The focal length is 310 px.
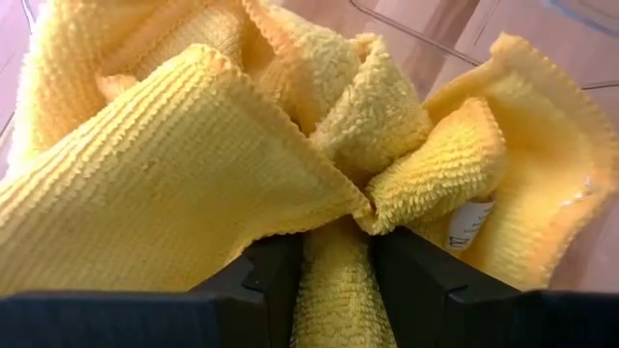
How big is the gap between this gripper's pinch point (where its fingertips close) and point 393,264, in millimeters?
30

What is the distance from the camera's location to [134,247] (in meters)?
0.078

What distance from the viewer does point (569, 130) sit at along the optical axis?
0.300ft

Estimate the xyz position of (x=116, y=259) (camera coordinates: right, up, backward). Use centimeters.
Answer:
(-4.9, -2.1, -7.8)

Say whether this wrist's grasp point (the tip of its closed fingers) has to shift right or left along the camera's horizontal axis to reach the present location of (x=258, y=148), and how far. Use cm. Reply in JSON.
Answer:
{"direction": "left", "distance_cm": 2.2}

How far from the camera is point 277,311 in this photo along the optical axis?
65 millimetres

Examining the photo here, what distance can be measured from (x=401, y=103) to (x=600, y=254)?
0.441ft

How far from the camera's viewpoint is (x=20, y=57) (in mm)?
165

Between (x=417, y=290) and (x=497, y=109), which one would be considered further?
(x=497, y=109)

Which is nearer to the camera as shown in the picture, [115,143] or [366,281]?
[115,143]

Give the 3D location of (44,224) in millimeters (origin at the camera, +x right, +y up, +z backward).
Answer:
(-57, -10, -66)

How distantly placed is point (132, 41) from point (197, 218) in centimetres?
5.4

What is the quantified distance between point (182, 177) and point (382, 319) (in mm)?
64

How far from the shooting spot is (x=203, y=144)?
0.069m

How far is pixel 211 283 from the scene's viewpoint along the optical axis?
62 mm

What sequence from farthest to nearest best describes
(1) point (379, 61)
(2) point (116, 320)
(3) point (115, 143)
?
(1) point (379, 61), (3) point (115, 143), (2) point (116, 320)

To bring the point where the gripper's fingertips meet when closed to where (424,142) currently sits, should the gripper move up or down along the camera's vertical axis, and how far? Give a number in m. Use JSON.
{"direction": "up", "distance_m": 0.029}

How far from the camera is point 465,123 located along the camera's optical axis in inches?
3.46

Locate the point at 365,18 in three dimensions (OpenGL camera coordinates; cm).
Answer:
(2.6, 7.8, -15.4)

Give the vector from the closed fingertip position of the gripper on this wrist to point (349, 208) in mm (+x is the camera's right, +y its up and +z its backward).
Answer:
(0, 11, 27)

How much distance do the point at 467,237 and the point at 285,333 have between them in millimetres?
62

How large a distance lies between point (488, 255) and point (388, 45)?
0.107m

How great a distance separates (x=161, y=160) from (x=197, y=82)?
0.019m

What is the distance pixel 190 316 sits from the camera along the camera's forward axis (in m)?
0.035

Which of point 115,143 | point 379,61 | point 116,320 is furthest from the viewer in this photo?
point 379,61

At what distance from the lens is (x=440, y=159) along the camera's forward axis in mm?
83
